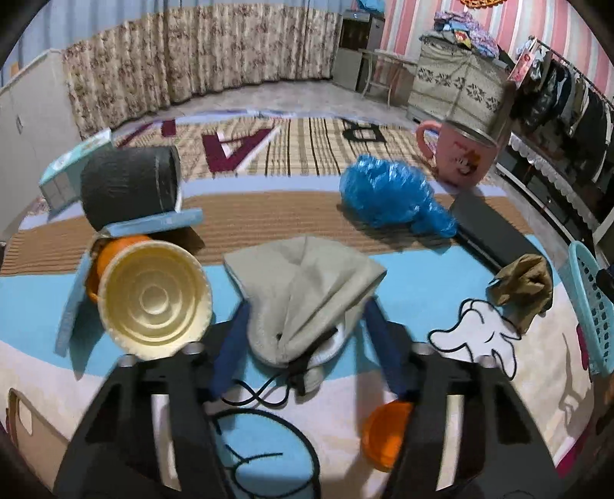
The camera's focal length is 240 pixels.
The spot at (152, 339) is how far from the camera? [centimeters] Roughly 9.9 cm.
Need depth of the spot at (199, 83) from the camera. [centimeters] It's about 166.2 cm away.
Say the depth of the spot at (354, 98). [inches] 80.3 in or so.
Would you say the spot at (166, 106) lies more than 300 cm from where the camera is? no
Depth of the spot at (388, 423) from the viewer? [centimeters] Roughly 8.8 cm from the viewpoint.
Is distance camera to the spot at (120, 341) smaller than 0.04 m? no
